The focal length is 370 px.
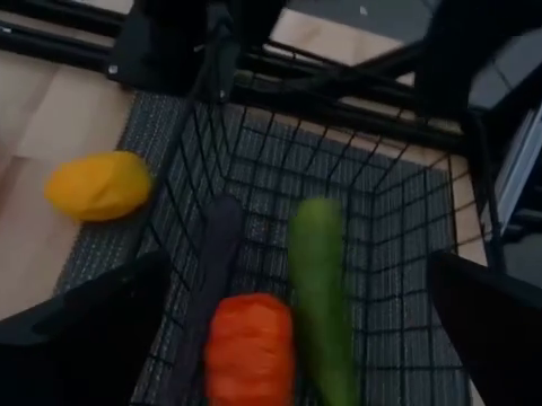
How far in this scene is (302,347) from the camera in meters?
0.27

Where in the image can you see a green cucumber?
(317, 287)

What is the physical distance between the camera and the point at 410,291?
1.136 feet

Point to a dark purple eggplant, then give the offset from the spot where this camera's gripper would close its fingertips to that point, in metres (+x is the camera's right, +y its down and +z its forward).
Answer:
(216, 254), offset (-0.058, 0.025, 0.211)

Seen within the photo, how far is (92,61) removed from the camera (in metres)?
0.38

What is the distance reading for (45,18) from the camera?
1.296 feet

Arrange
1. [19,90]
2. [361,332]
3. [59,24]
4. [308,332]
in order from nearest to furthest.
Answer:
[308,332], [361,332], [19,90], [59,24]

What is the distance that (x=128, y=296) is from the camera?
0.08 meters

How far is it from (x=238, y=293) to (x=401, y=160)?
0.24 meters

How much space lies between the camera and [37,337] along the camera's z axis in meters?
0.06

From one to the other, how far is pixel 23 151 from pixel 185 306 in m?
0.20

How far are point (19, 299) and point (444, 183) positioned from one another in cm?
42.7

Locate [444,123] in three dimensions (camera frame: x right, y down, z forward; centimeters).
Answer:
(21.5, -9.9, 45.1)

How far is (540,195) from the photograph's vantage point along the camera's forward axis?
48.6cm

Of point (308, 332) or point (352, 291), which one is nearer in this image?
point (308, 332)

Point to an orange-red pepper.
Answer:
(250, 350)

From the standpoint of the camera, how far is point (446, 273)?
0.10 metres

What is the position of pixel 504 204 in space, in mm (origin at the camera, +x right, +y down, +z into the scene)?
(253, 2, 392)

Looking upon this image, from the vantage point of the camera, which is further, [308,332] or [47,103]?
[47,103]

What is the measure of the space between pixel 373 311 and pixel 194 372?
16.3cm
